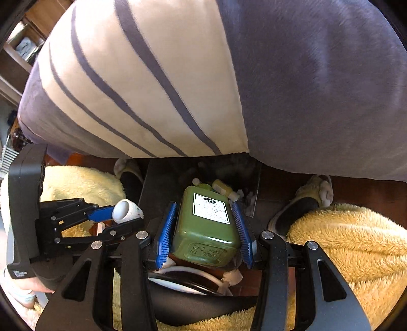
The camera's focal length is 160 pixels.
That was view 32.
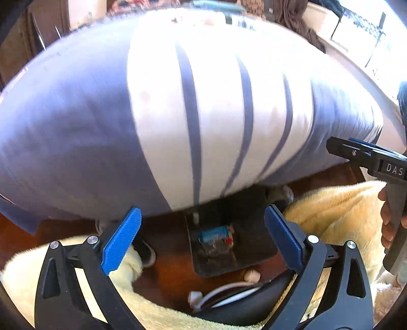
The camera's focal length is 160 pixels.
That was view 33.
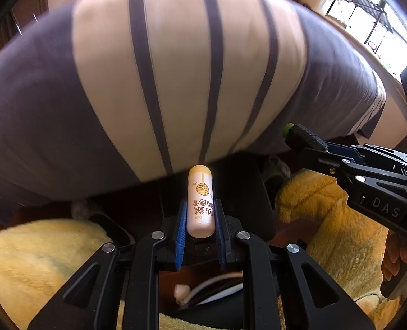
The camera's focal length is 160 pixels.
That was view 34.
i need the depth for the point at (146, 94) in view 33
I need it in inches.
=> ~4.1 in
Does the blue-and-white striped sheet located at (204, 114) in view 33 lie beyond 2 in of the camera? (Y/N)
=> Y
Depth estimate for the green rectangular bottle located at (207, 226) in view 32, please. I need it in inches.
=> ~3.5 in
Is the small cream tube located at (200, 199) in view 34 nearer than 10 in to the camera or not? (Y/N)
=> Y
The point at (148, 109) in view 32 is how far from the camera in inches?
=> ~4.7 in
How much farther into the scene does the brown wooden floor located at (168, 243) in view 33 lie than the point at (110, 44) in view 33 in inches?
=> ~13.9 in
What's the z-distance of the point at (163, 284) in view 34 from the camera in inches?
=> ~14.4 in
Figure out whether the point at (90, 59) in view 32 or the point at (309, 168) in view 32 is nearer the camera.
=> the point at (90, 59) in view 32
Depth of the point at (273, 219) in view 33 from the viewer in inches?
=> ~3.5 in
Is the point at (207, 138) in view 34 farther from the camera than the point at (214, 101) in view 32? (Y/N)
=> Y
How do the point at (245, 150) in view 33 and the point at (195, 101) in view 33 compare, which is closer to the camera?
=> the point at (195, 101) in view 33
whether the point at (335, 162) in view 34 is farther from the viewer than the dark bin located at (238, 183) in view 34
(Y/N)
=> N
